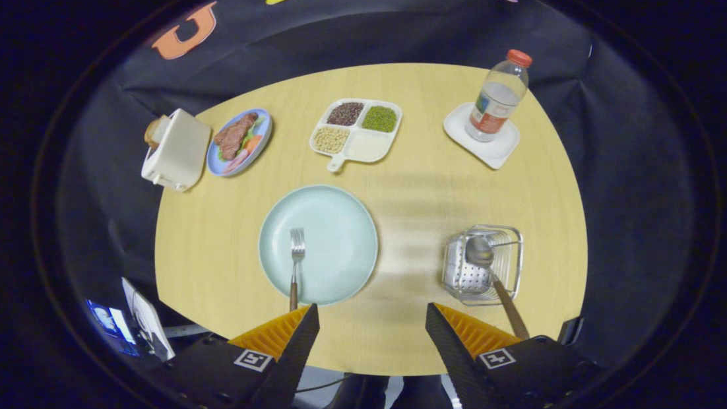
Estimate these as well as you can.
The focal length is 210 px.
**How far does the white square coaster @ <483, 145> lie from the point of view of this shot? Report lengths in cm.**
~33.1 cm

